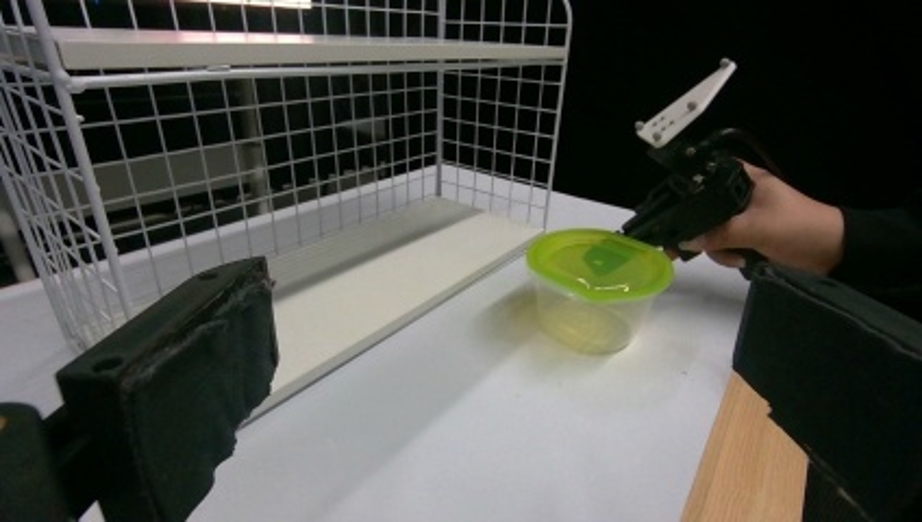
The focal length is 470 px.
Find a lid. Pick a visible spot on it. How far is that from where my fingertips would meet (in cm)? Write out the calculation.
Where the fingertips would meet: at (501, 292), depth ≈ 11.4 cm
Lid: at (605, 266), depth ≈ 38.4 cm
Ahead = object depth - fingertip depth = 38.4 - 11.4 = 27.0 cm
Right of the fingertips ≈ 10.8 cm
Down from the fingertips ≈ -0.4 cm
Straight-line distance = sqrt(ahead^2 + right^2 + down^2) = sqrt(27.0^2 + 10.8^2 + (-0.4)^2) = 29.1 cm
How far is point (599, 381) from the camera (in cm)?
32.2
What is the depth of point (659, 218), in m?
0.380
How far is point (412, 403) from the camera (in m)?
0.294
